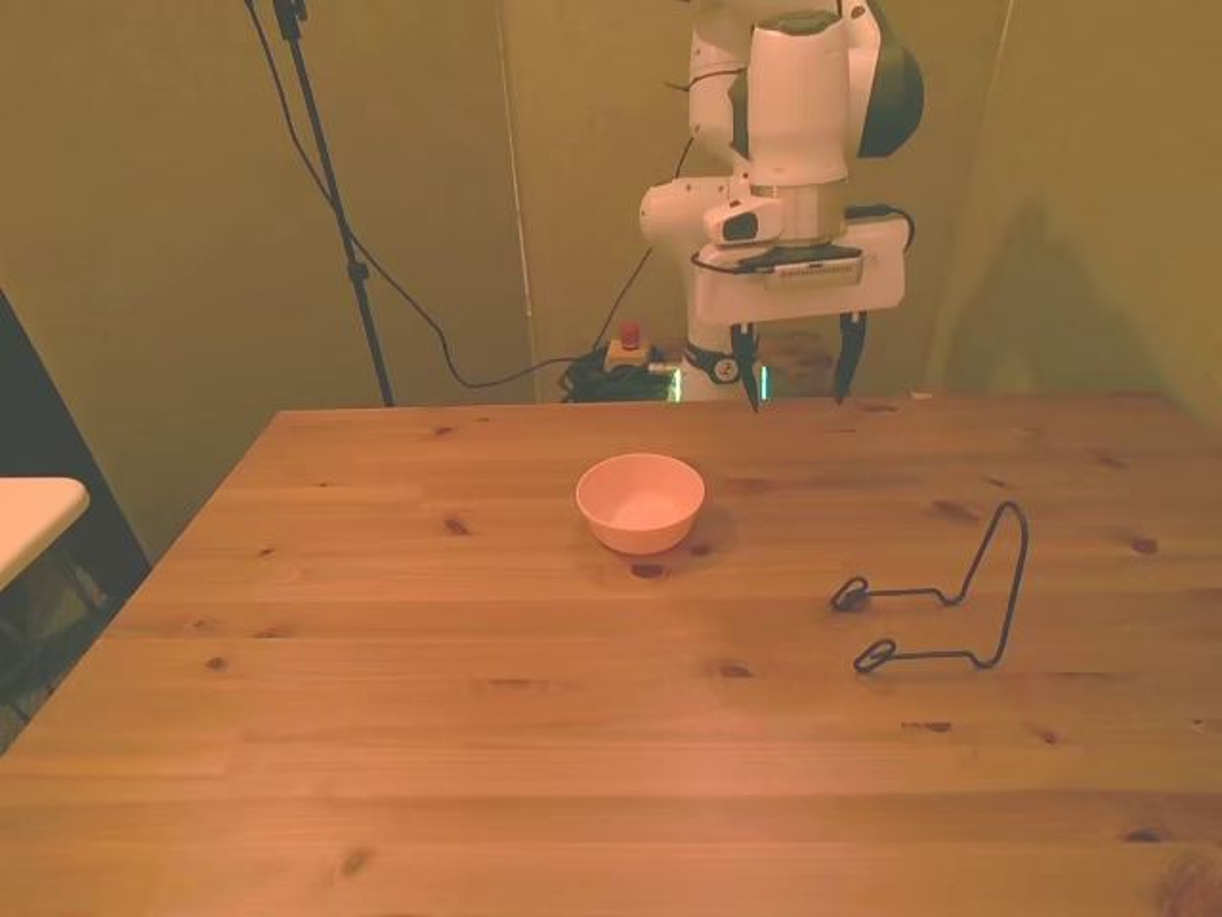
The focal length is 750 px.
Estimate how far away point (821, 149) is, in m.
0.63
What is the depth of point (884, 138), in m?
0.70
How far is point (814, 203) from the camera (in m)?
0.65
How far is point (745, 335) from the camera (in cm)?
73.8
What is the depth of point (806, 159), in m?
0.64
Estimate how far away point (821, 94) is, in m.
0.61
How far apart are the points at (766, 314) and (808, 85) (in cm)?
19.9
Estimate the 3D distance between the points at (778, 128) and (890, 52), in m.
0.16
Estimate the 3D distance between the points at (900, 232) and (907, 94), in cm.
12.0
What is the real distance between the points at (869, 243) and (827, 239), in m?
0.04
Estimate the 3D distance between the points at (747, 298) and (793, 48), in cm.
20.9
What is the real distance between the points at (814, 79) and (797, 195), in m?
0.09
